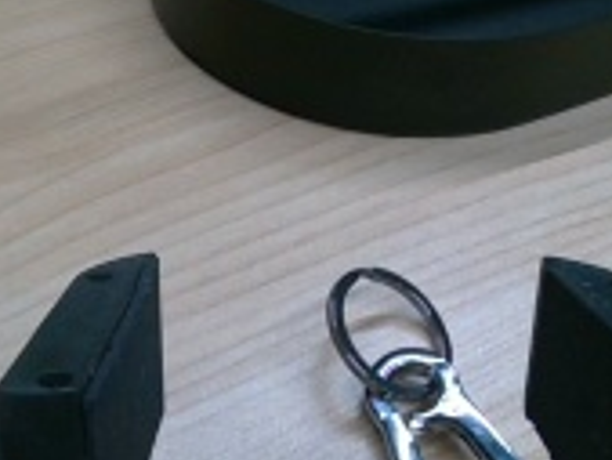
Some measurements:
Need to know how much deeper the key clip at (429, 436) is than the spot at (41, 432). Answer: 3.3 inches
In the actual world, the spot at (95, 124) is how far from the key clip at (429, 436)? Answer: 4.6 inches
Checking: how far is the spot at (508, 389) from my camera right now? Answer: 6.4 inches
